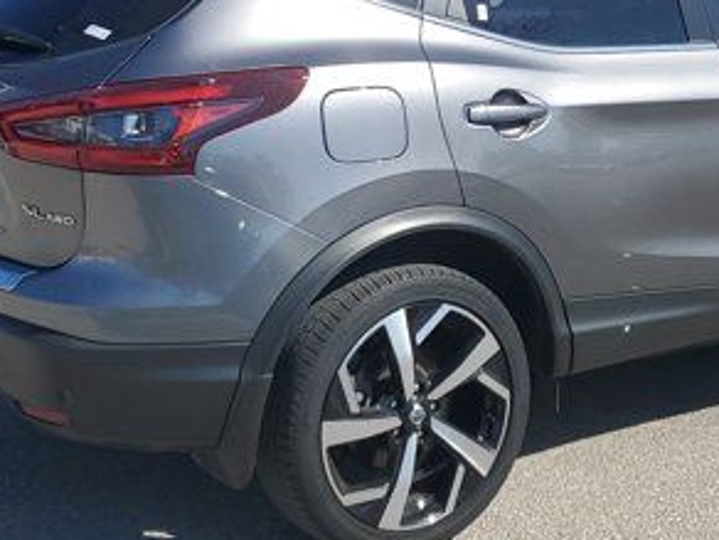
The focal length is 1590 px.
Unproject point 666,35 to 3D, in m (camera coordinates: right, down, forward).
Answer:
(0.85, -0.65, 4.35)

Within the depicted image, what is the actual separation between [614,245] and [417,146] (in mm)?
698

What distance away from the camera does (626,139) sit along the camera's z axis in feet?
13.7

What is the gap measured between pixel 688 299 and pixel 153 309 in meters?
1.56

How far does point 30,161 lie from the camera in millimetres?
3790

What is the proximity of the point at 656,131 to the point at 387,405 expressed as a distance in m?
1.04

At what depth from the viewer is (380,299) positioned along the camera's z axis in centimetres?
383

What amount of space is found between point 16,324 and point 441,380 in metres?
1.04

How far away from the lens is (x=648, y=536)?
13.6ft

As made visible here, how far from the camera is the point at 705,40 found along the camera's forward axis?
440cm

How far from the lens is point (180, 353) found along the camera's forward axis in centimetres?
367

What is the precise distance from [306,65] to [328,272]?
1.60ft

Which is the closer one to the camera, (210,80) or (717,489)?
(210,80)

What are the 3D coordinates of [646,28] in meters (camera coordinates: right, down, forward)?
(0.79, -0.67, 4.33)

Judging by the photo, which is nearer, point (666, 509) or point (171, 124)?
point (171, 124)

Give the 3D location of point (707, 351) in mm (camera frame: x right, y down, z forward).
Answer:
(1241, 291, 5630)

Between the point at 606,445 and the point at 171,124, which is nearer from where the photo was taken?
the point at 171,124

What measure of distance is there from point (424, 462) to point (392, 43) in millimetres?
1067

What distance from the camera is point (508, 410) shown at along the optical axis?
13.6 feet

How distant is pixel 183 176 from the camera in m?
3.61

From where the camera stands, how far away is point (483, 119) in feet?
12.9
